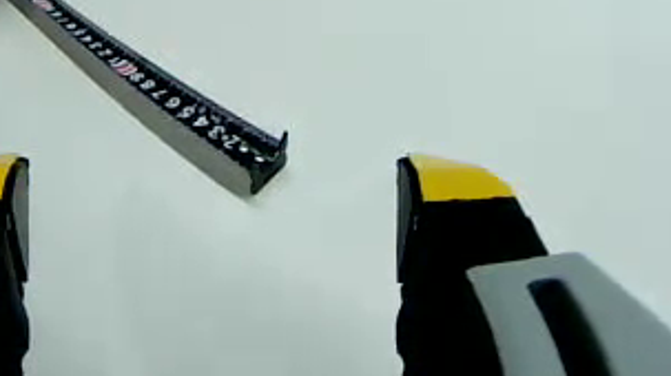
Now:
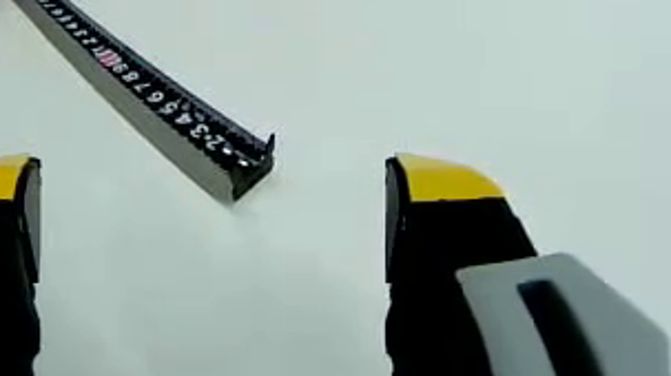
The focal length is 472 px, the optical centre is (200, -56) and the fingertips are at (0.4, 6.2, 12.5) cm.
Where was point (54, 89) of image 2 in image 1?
[70, 99]
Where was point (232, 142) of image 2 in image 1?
[247, 140]
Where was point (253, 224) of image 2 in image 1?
[269, 219]
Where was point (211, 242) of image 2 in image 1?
[224, 239]
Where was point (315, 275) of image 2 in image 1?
[325, 272]
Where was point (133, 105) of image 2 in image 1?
[151, 110]
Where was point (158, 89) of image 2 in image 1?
[174, 95]
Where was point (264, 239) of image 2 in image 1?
[276, 236]
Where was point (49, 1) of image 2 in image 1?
[62, 15]
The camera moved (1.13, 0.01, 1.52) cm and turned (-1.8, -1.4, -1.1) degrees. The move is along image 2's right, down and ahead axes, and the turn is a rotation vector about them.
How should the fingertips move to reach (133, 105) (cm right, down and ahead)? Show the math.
In image 1: (151, 110)
Lens distortion: small
Without the rotation = (151, 110) rotated by (1.8, 1.4, 1.1) degrees = (160, 92)
Shift in x = 160 - 133 = 27 px
Pixels from centre = 160 - 200 = -40 px
Depth = (focal length · move right - pixels from centre · move ahead) / shift = (472 · 1.13 - (-40) · 1.52) / 27 = (533.36 - (-60.8)) / 27 = 594.16 / 27 = 22.0 cm
Right of the camera ≈ -3.2 cm
Down from the camera ≈ 7.8 cm
From the fingertips = (right, down, depth) - fingertips = (-3.2, 7.8, 22.0) - (0.4, 6.2, 12.5) = (-3.6, 1.6, 9.5) cm
Would the fingertips close on that exact spot? no
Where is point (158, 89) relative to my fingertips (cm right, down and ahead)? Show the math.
In image 1: (174, 95)
Lens distortion: small
Without the rotation = (174, 95) rotated by (1.8, 1.4, 1.1) degrees = (183, 78)
Shift in x = 183 - 158 = 25 px
Pixels from centre = 183 - 200 = -17 px
Depth = (focal length · move right - pixels from centre · move ahead) / shift = (472 · 1.13 - (-17) · 1.52) / 25 = (533.36 - (-25.84)) / 25 = 559.2 / 25 = 22.4 cm
Right of the camera ≈ -2.1 cm
Down from the camera ≈ 7.1 cm
From the fingertips = (right, down, depth) - fingertips = (-2.1, 7.1, 22.4) - (0.4, 6.2, 12.5) = (-2.5, 0.9, 9.9) cm
Would the fingertips close on that exact spot? no
